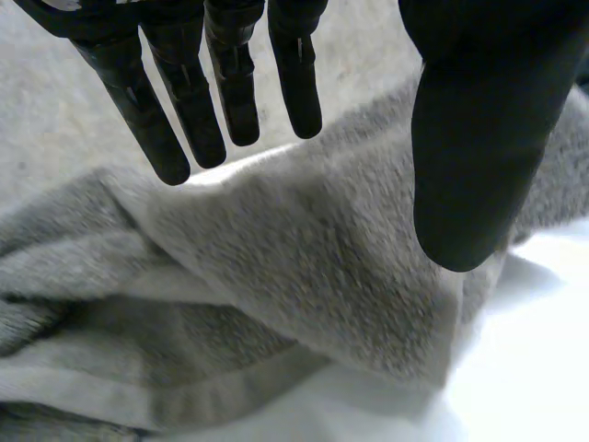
Q1. I'd like the distance from the camera to the spot at <64, 74>. Give it in metres. Answer in JSON.
A1. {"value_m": 0.565}

Q2. Is the spot at <409, 43> farther from the camera than the spot at <150, 167>, or is it the other way around? Answer in JSON.
A2. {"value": "spot at <409, 43>"}

Q3. Estimate, in the real 3D scene, the distance from the spot at <317, 49> to the spot at <9, 140>. Give it in metres. Answer in JSON.
A3. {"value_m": 0.574}

Q4. dist the spot at <21, 124> to the spot at <150, 167>? Give it in metres. Answer in JSON.
A4. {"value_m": 0.197}

